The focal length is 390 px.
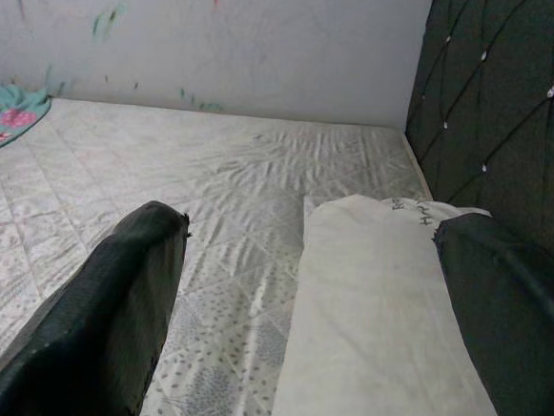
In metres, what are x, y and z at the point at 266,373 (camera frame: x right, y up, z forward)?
(-0.014, -0.224, 0.528)

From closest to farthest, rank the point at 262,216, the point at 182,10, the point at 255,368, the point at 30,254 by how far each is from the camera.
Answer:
the point at 255,368 → the point at 30,254 → the point at 262,216 → the point at 182,10

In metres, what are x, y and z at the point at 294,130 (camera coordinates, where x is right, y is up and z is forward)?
(0.056, 0.253, 1.264)

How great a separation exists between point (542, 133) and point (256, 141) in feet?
2.585

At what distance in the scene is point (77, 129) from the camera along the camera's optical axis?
1.210 meters

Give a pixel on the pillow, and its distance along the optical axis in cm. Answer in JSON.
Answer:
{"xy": [384, 306], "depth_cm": 42.6}

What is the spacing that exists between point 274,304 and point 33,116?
3.598 feet

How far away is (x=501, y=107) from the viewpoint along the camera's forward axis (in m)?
0.632

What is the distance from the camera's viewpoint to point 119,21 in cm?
131.4

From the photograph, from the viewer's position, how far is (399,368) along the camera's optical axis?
36.4 cm

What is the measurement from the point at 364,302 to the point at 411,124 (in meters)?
0.906

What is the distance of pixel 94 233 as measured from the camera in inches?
30.20

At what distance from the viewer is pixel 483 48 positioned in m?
0.722

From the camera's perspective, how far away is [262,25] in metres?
1.244

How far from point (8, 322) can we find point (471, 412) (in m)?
0.614

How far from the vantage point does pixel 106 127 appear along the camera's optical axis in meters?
1.228

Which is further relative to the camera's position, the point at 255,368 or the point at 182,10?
the point at 182,10

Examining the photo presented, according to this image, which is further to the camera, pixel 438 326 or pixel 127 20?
pixel 127 20
